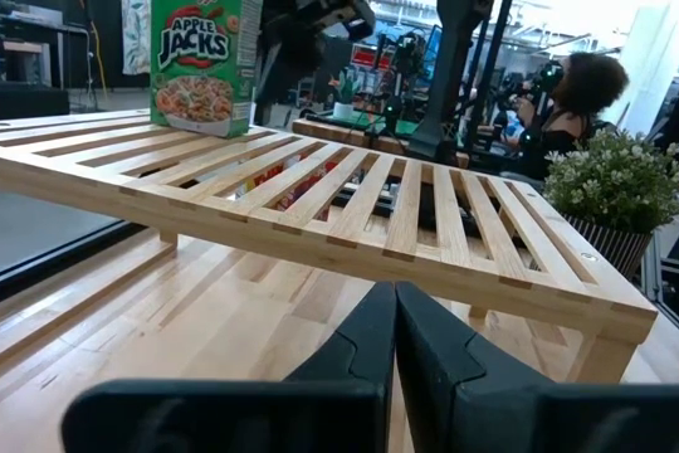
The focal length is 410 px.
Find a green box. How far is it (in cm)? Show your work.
Location: (203, 29)
Endpoints: (151, 68), (254, 68)
Size in the image = 254 - 151 = 103 px
Real size ≈ 8.2 cm
Distance from the camera = focal length * real size / size in the image = 410 * 8.2 / 103 = 32.6 cm
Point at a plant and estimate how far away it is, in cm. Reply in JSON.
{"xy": [614, 180], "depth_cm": 51.5}
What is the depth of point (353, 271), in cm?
19.9
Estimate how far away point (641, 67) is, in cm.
357.6
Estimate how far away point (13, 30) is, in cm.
316.9
